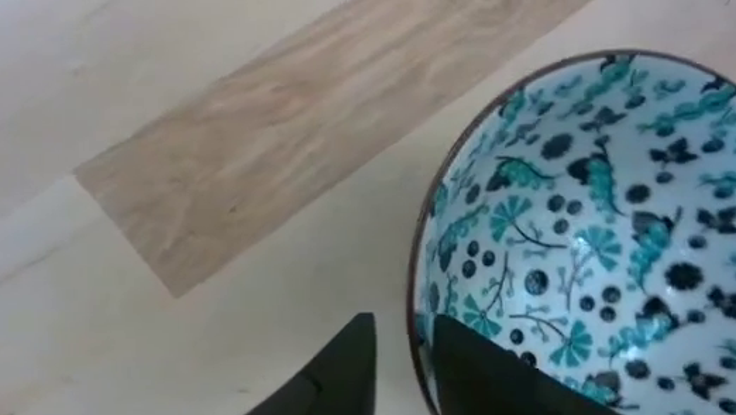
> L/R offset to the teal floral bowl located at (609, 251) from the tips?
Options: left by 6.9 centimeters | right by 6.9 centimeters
right by 6.9 centimeters
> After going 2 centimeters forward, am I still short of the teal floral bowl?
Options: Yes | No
Yes
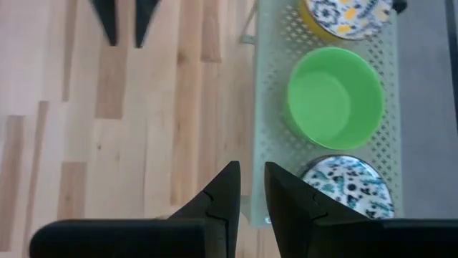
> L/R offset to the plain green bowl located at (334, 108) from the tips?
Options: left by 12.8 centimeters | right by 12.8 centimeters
right by 12.8 centimeters
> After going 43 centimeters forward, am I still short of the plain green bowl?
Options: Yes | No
No
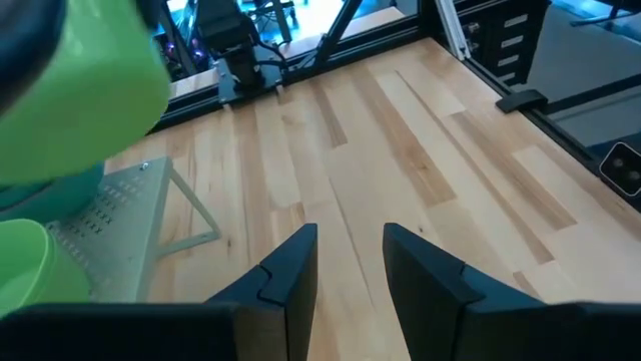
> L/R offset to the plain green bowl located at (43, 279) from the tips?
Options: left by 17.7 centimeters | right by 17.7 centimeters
left by 17.7 centimeters
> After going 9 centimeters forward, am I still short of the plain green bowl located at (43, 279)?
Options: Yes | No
No
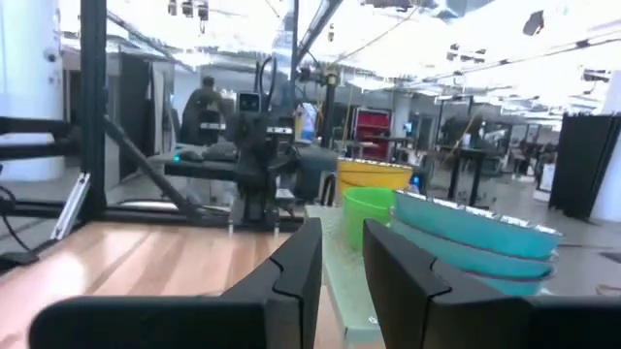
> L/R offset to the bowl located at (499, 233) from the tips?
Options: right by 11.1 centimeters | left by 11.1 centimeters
right by 11.1 centimeters
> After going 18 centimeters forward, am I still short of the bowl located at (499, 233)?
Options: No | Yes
No
